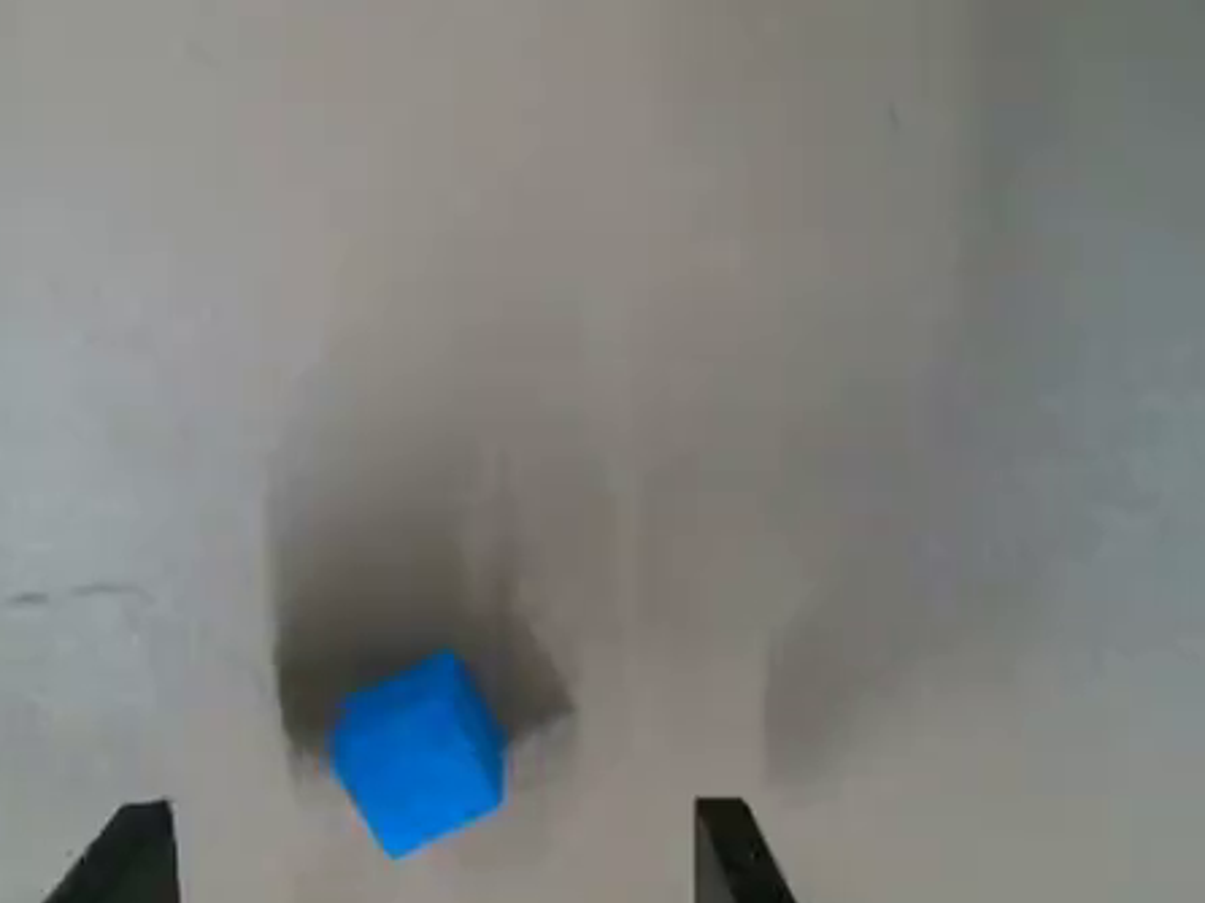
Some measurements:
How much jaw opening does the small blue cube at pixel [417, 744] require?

roughly 2.4 cm

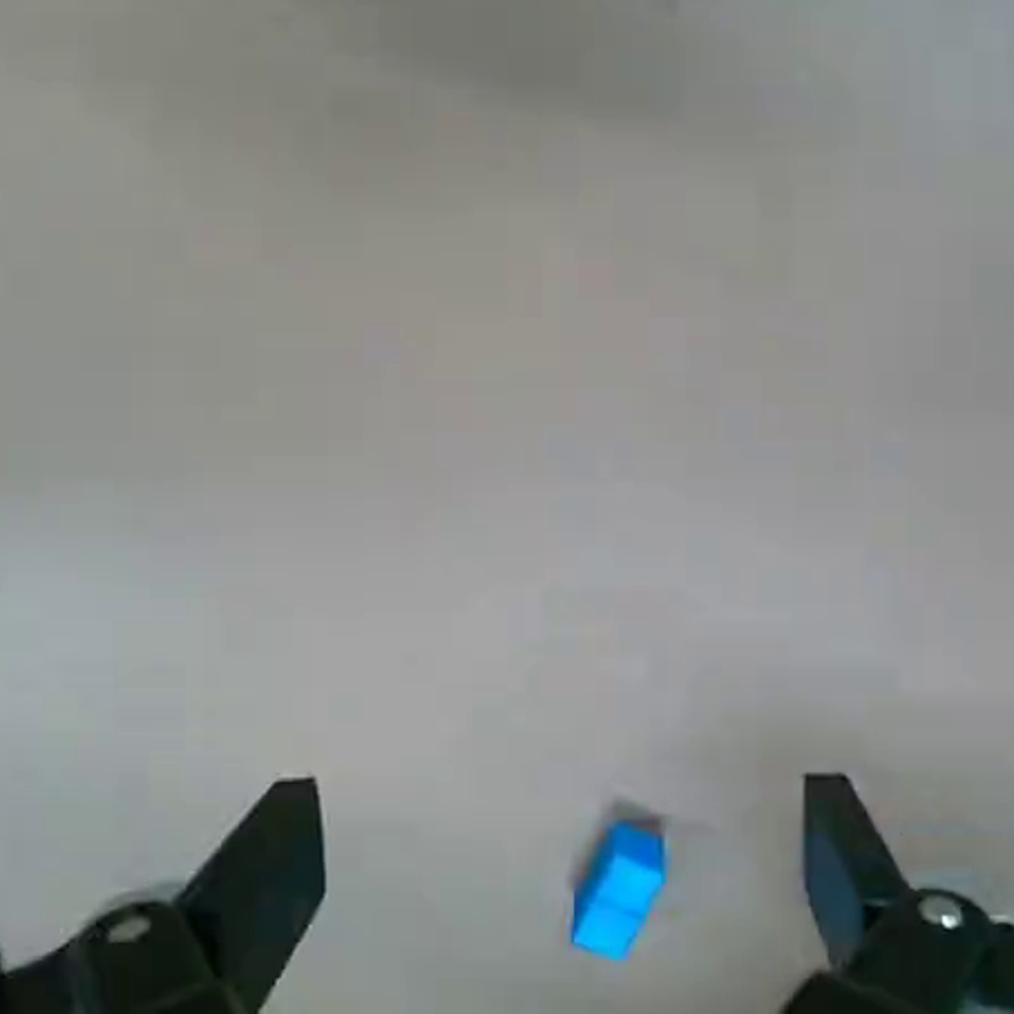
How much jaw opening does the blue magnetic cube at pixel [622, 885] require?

roughly 2.5 cm

